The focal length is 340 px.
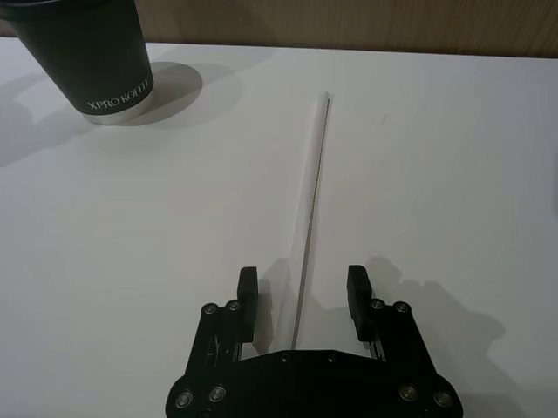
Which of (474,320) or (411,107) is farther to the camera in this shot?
(411,107)

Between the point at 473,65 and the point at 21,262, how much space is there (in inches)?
14.45

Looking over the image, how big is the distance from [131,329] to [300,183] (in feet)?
0.419

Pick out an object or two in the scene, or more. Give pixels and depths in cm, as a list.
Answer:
- straw (308, 202): 21.0 cm

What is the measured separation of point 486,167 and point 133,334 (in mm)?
233

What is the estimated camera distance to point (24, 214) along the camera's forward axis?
0.217m

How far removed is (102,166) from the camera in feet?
0.789

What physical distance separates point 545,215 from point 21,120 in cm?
38.3

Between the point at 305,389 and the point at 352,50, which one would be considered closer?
the point at 305,389

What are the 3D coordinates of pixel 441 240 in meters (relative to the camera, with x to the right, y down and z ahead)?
(0.091, 0.018, 0.192)

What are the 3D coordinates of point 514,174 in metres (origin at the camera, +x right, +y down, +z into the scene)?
(0.151, -0.022, 0.219)

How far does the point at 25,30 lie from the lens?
0.676ft

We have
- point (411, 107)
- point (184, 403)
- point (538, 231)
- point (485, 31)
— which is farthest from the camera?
point (485, 31)

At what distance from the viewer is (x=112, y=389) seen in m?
0.152

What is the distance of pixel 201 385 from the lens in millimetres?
103

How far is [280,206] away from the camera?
212mm

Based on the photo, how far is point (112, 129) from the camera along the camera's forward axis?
26.4cm

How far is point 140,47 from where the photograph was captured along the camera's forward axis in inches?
9.60
